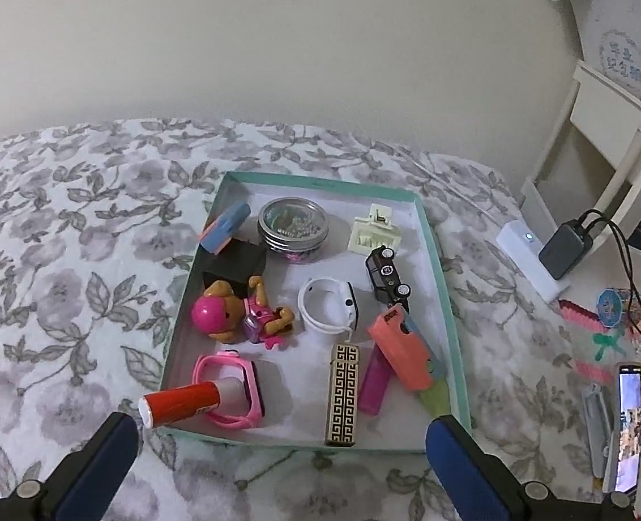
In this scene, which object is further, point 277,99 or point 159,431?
point 277,99

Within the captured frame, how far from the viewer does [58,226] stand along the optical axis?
1.123ft

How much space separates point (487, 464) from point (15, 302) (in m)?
0.413

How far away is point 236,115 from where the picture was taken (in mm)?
560

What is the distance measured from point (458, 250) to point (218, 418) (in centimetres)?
33.0

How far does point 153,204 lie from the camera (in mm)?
383

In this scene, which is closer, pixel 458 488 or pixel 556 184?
pixel 458 488

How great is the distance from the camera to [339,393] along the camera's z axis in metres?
0.244

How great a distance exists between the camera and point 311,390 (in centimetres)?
25.8

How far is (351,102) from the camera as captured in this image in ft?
1.785

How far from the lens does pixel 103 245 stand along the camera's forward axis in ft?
1.082

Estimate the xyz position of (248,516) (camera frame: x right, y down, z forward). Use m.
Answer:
(-0.045, 0.172, 0.186)

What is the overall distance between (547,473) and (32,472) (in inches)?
17.79

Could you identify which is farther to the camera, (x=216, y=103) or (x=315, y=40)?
(x=216, y=103)

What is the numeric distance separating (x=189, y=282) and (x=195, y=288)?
0.035ft

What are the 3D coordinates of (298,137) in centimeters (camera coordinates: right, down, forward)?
(-3.1, -19.5, 52.6)

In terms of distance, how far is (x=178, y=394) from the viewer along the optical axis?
0.194 m

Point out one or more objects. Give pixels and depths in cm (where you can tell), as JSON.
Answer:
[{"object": "pink watch", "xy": [255, 401], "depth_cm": 22.5}, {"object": "black toy car", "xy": [388, 275], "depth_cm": 31.2}, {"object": "phone", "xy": [627, 432]}, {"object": "red tube", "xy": [180, 402], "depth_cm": 19.1}, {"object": "patterned gold bar", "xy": [342, 401], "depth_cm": 24.0}, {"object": "round tin", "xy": [293, 225], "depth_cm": 33.8}]
